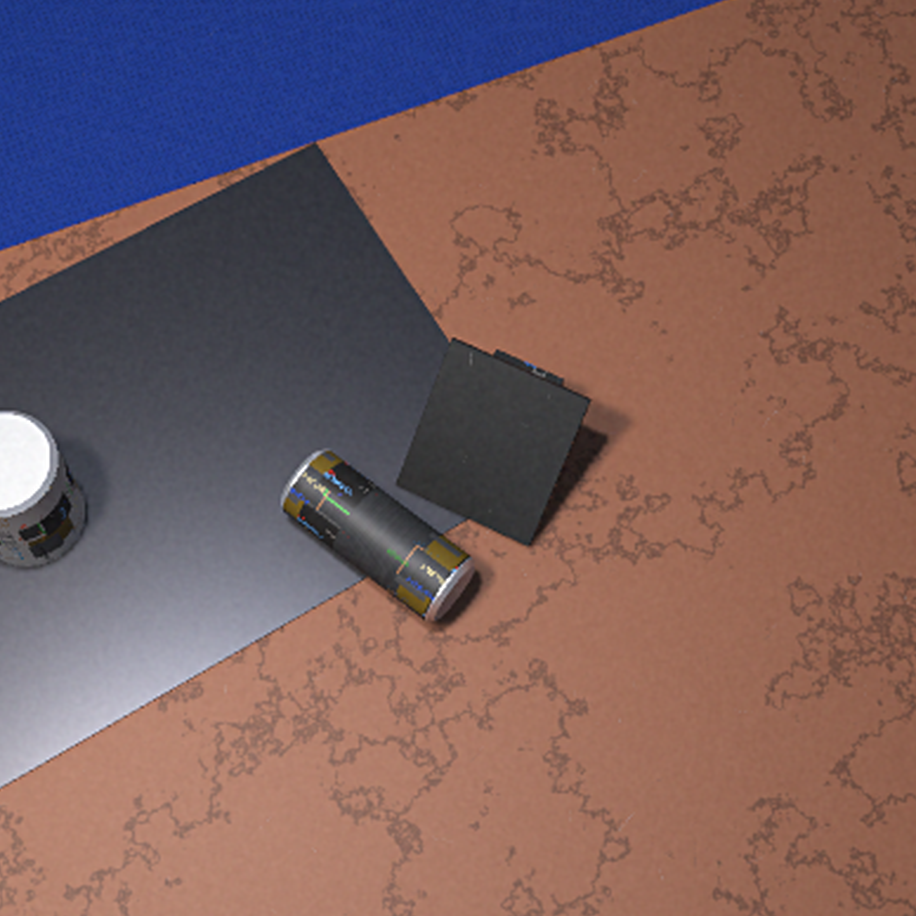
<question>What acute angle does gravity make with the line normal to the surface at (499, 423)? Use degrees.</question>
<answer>41°</answer>
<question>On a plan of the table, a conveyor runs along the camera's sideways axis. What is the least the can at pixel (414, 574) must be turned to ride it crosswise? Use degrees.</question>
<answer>56°</answer>
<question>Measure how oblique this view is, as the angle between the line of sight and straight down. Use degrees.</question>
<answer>21°</answer>
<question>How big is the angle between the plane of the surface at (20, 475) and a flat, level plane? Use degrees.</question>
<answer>0°</answer>
